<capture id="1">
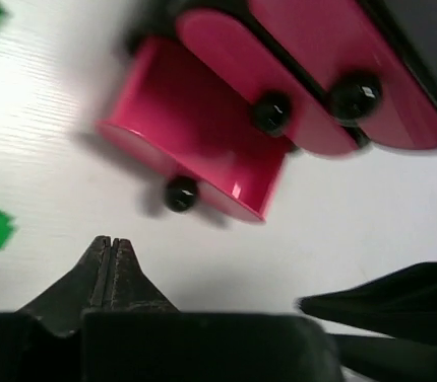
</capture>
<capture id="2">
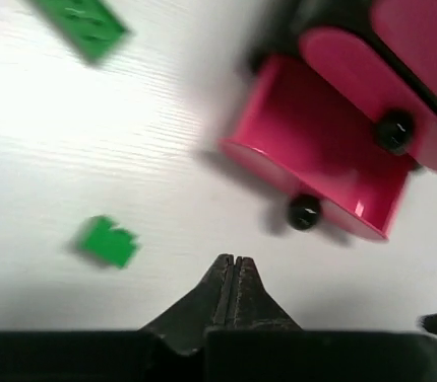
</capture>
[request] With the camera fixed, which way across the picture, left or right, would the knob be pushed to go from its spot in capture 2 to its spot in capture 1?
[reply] left
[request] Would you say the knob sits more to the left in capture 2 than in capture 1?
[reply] no
